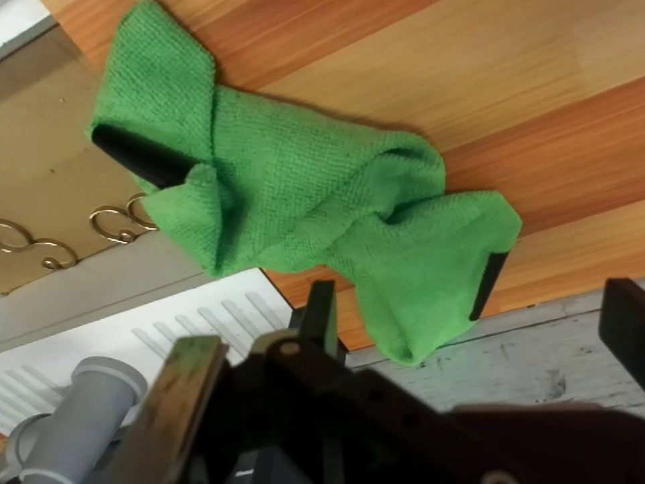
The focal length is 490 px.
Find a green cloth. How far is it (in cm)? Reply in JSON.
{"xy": [284, 154], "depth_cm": 20.2}
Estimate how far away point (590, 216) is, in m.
0.239
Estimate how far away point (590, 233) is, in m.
0.245
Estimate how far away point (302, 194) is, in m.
0.208
